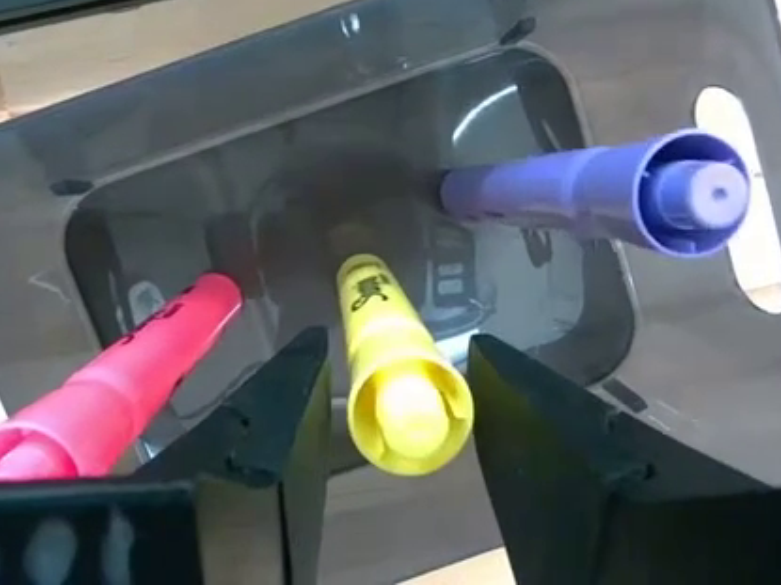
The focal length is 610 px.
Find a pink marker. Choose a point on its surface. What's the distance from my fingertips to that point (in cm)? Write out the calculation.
Where the fingertips would meet: pixel (408, 358), depth ≈ 11.0 cm
Pink marker: pixel (104, 401), depth ≈ 10.1 cm
Ahead = object depth − fingertip depth = 10.1 − 11.0 = -0.9 cm
Right of the fingertips ≈ -5.1 cm
Down from the fingertips ≈ 0.6 cm
Total distance = √(ahead² + right² + down²) = √((-0.9)² + (-5.1)² + 0.6²) = 5.2 cm
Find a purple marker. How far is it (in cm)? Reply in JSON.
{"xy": [610, 196], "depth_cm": 9.2}
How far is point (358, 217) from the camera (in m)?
0.204
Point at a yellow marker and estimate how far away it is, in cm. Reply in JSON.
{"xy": [384, 332], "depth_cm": 10.2}
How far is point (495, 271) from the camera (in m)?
0.208
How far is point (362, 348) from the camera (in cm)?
10.3
